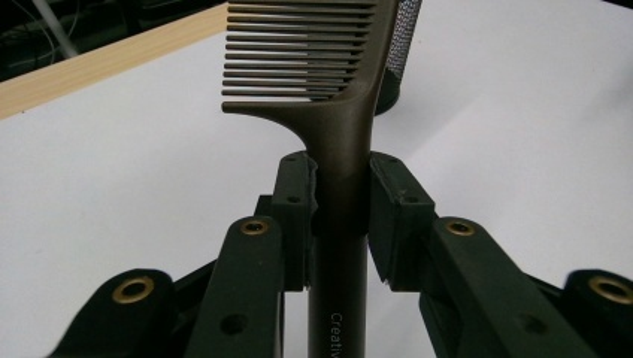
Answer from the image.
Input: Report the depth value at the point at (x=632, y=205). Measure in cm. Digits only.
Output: 22.0
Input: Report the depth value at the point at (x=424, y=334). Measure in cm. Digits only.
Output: 16.6
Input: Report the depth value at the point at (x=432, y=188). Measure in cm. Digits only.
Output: 22.4
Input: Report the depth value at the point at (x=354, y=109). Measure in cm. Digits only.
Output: 9.4
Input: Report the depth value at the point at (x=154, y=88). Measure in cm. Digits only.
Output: 28.4
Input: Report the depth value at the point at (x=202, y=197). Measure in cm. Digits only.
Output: 21.4
